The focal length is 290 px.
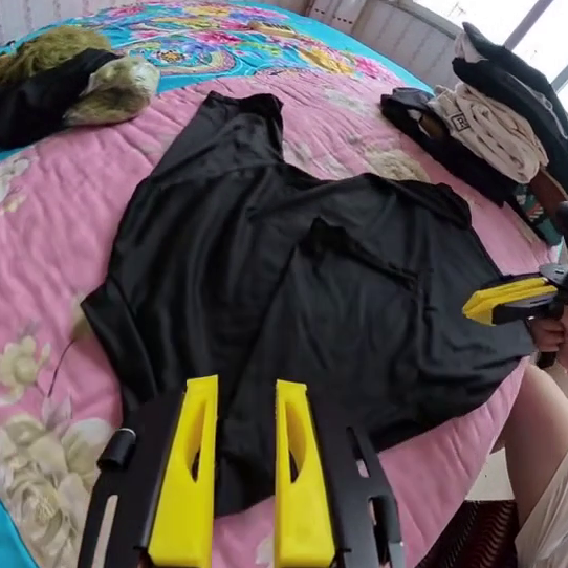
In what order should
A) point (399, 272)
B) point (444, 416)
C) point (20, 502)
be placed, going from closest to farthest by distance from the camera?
point (20, 502) → point (444, 416) → point (399, 272)

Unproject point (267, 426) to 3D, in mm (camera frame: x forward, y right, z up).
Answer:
(254, -14, -132)

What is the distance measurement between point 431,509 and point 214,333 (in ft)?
1.133

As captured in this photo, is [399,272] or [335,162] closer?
[399,272]

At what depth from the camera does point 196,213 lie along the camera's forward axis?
1.191 feet

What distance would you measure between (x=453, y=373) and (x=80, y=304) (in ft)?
1.545

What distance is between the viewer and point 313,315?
34.0 centimetres

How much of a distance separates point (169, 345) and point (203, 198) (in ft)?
0.670

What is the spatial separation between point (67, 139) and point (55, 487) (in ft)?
1.735

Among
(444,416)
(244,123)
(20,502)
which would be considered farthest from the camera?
(244,123)

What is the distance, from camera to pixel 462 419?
0.350 meters

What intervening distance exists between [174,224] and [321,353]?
0.229 metres

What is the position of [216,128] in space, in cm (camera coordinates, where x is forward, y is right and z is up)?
(48.8, -10.7, 27.8)

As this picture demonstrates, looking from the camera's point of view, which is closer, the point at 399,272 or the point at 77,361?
the point at 77,361

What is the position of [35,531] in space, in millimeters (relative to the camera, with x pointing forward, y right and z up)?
(137, -233, -209)

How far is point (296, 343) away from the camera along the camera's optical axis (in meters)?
0.314

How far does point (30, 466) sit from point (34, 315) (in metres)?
0.161

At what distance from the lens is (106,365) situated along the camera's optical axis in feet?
0.821

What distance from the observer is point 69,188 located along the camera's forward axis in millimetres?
348

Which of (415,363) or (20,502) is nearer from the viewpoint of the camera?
(20,502)

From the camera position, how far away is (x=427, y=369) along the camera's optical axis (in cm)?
35.3

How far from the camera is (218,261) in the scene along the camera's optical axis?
1.108 feet

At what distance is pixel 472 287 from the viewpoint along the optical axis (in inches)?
19.37
